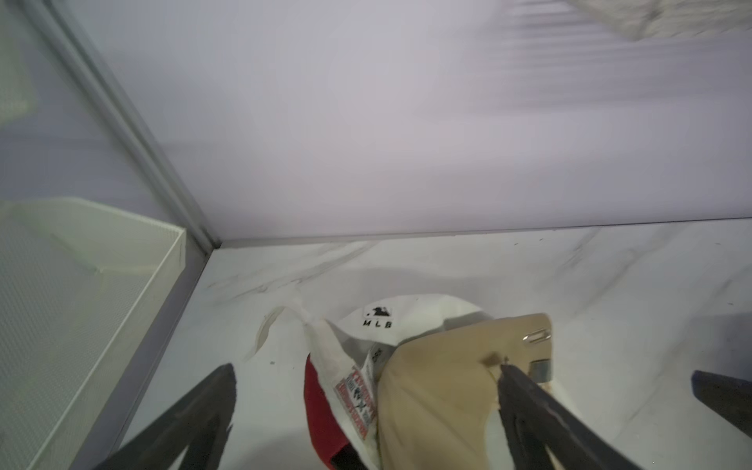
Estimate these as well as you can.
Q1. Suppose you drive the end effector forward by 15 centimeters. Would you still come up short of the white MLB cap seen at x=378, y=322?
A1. No

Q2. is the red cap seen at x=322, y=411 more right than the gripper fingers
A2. No

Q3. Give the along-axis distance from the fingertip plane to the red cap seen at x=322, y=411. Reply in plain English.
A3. The remaining forward travel before the fingers are even with the red cap seen at x=322, y=411 is 5.8 centimeters.

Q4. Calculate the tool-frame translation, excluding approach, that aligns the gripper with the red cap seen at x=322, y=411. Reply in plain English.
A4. The alignment correction needed for the red cap seen at x=322, y=411 in gripper coordinates is 3.6 centimeters left and 11.6 centimeters down.

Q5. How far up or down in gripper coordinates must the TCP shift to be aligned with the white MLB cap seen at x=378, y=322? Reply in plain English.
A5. In the end effector's frame, the vertical correction needed to align with the white MLB cap seen at x=378, y=322 is 9.4 centimeters down.

